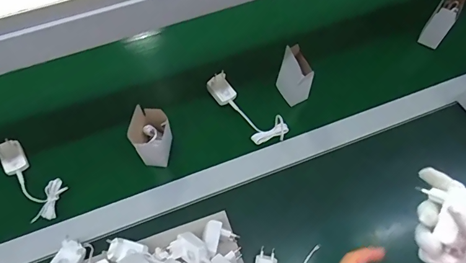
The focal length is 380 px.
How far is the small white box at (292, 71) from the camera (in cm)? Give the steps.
Endpoints: (299, 46), (284, 99)
Real size ≈ 11.0 cm
Size in the image = √((299 - 284)² + (99 - 46)²) = 55 px
Distance = focal length × real size / size in the image = 380 × 11.0 / 55 = 76.0 cm
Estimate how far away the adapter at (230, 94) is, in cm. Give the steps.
Endpoints: (218, 73), (280, 140)
Real size ≈ 18.5 cm
Size in the image = √((280 - 218)² + (140 - 73)²) = 91 px
Distance = focal length × real size / size in the image = 380 × 18.5 / 91 = 77.3 cm
